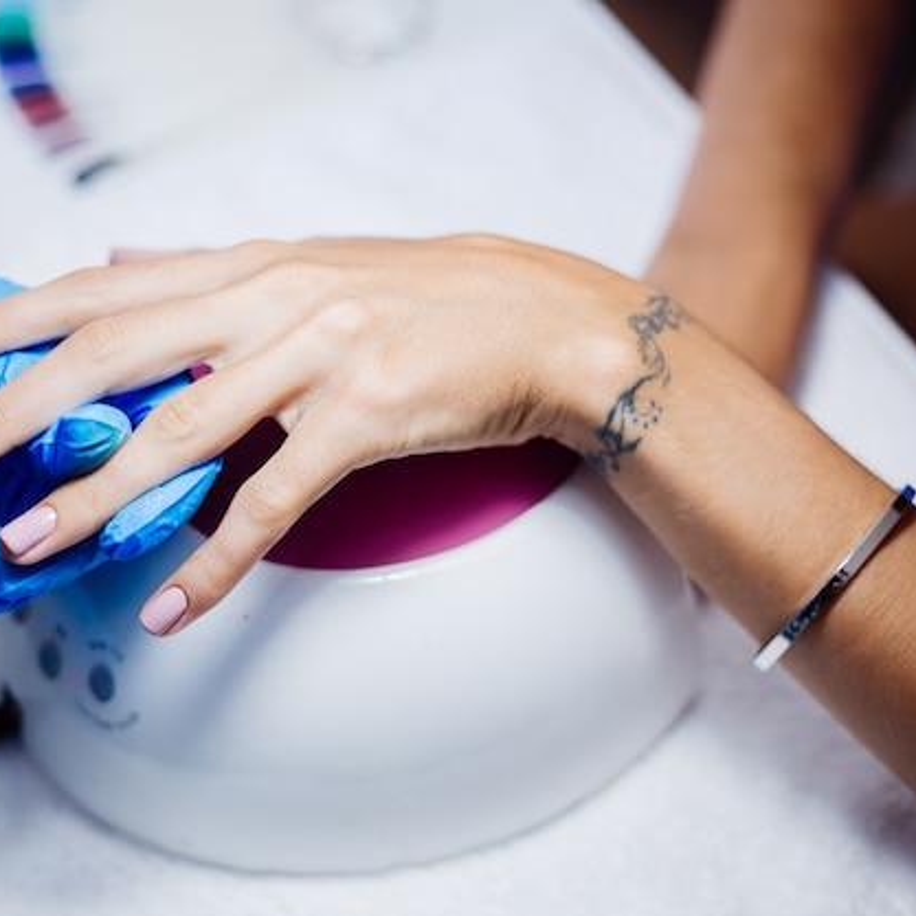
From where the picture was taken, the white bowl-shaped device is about 42.9 centimeters away.
